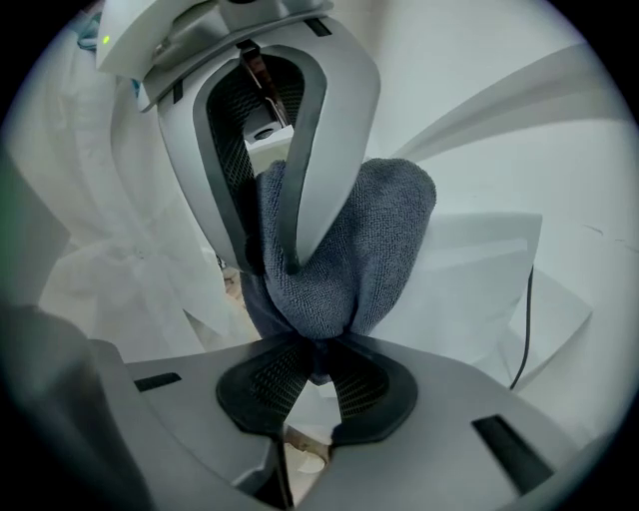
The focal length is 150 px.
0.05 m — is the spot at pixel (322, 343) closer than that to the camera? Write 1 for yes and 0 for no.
0
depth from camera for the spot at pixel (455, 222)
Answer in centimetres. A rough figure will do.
83 cm
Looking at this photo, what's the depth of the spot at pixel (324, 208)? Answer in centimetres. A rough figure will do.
6 cm
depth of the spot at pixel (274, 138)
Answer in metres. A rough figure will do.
1.98 m
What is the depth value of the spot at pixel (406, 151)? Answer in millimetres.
1203 mm
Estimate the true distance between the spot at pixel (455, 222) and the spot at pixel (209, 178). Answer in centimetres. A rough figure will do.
129 cm
